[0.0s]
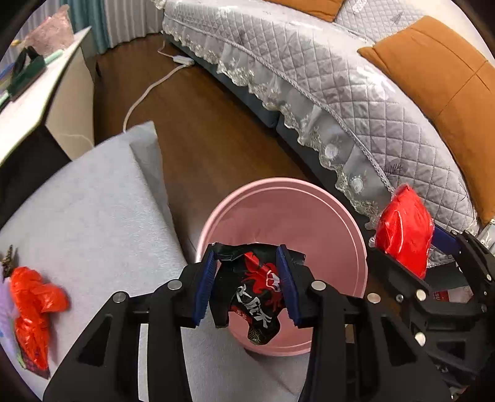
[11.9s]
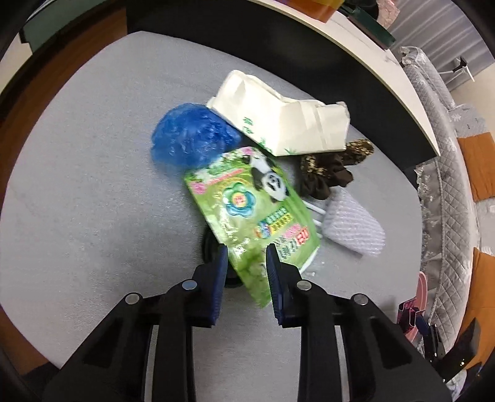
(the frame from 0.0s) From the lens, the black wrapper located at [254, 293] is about 0.09 metres away.
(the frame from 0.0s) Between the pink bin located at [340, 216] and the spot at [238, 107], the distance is 0.64 metres.
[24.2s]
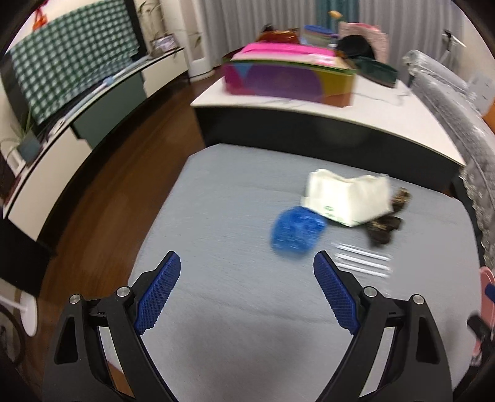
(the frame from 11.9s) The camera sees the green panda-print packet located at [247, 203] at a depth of 0.14 metres.
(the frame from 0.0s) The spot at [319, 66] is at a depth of 0.32 metres.
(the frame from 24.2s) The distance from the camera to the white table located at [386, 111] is 0.27 metres.
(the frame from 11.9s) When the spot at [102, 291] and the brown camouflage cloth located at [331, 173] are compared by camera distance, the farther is the brown camouflage cloth located at [331, 173].
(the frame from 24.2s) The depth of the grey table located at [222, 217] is 0.29 metres.
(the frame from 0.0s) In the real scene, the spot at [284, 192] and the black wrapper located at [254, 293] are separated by 0.21 metres, point to point.
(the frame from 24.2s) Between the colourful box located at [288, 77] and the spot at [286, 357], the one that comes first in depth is the spot at [286, 357].
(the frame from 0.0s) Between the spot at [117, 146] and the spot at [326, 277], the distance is 0.41 metres.
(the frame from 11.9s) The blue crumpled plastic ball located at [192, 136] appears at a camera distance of 0.13 metres.
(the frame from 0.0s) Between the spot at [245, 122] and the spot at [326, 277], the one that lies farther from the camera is the spot at [245, 122].
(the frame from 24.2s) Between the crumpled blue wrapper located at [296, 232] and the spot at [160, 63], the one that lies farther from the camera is the spot at [160, 63].
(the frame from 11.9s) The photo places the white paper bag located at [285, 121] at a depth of 0.19 metres.
